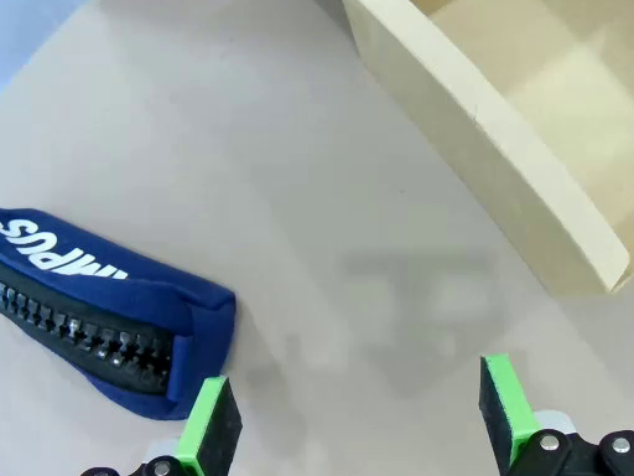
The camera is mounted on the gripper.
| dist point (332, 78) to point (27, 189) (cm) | 26.0 |
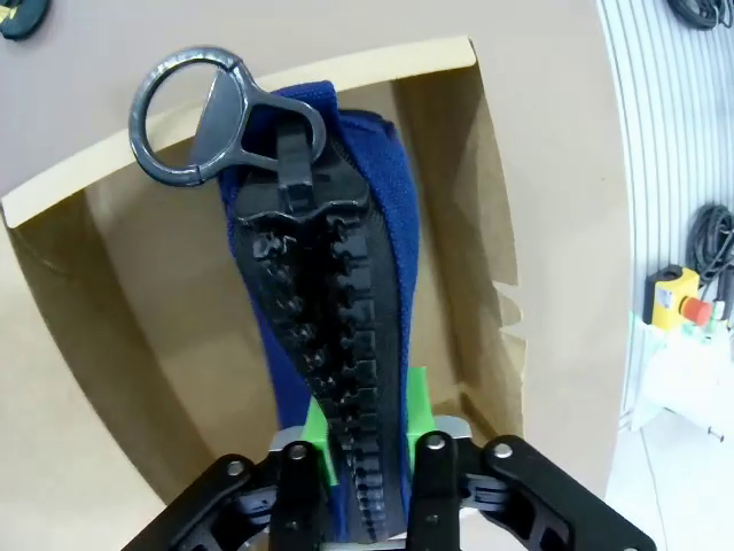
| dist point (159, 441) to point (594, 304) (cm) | 32.5 |
